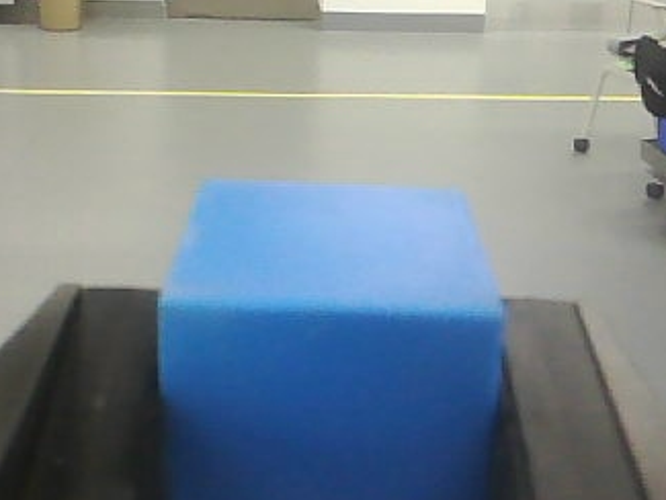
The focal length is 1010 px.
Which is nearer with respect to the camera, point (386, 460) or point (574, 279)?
point (386, 460)

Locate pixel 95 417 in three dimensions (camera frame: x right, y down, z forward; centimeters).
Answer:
(-2.1, 1.5, 9.3)

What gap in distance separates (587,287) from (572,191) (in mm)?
673

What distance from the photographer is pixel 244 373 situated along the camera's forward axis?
0.096m

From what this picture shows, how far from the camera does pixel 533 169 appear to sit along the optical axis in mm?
3291

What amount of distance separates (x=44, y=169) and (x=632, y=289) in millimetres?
1755

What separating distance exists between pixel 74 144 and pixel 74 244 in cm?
81.7

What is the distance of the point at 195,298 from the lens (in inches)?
3.70

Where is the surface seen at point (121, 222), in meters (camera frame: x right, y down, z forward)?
(-0.576, -0.074, 2.755)

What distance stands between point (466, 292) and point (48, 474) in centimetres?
4.0

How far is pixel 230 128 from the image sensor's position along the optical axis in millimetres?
3566

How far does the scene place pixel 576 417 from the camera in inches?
3.70

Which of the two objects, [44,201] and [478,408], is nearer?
[478,408]

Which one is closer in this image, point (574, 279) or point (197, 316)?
point (197, 316)

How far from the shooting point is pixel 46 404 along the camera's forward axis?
0.092m

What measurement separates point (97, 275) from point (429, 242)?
2423 mm

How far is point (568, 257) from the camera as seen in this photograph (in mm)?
2683

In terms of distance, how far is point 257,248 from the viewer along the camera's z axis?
0.332 ft

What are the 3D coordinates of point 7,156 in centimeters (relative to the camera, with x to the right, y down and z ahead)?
(-104.0, -29.5, 320.1)

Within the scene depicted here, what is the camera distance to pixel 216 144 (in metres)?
3.387
